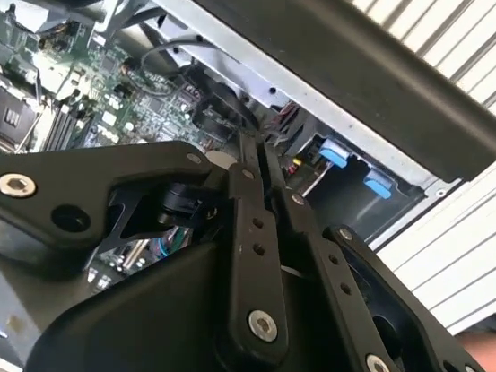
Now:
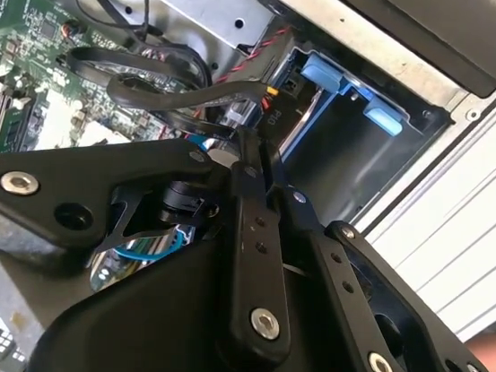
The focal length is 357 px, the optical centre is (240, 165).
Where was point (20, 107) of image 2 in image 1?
[82, 126]
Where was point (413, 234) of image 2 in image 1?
[410, 245]
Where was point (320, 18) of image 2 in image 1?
[334, 124]
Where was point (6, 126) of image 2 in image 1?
[70, 141]
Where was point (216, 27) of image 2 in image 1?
[255, 91]
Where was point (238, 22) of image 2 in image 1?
[272, 89]
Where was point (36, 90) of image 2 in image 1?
[93, 110]
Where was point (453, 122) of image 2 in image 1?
[426, 196]
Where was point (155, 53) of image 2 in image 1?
[196, 90]
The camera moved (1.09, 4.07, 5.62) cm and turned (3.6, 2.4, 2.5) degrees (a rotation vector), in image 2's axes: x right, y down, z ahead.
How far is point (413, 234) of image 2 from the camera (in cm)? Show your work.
Match in image 1: (410, 245)
Lens distortion: small
Without the rotation = (410, 245) rotated by (-3.6, -2.4, -2.5) degrees = (398, 260)
Disparity in y = 260 − 234 = 26 px
Pixels from centre = 260 − 165 = 95 px
Depth = (focal length × move down − pixels from centre × move ahead) ÷ disparity = (357 × 4.07 − 95 × 5.62) ÷ 26 = (1452.99 − 533.9) ÷ 26 = 919.09 ÷ 26 = 35.3 cm
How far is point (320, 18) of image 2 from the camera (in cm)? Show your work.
Match in image 1: (334, 124)
Lens distortion: small
Without the rotation = (334, 124) rotated by (-3.6, -2.4, -2.5) degrees = (316, 143)
Disparity in y = 143 − 18 = 125 px
Pixels from centre = 143 − 165 = -22 px
Depth = (focal length × move down − pixels from centre × move ahead) ÷ disparity = (357 × 4.07 − (-22) × 5.62) ÷ 125 = (1452.99 − (-123.64)) ÷ 125 = 1576.63 ÷ 125 = 12.6 cm
